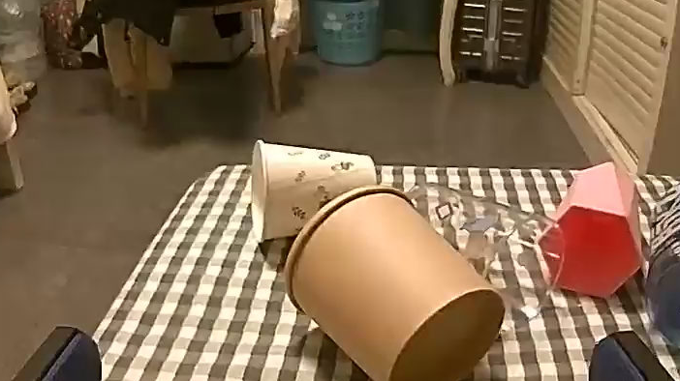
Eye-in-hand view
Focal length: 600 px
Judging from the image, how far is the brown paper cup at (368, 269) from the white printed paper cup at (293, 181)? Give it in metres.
0.133
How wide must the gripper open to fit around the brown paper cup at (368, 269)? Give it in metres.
0.073
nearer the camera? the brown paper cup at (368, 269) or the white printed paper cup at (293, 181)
brown paper cup
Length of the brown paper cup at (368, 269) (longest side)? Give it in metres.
0.116
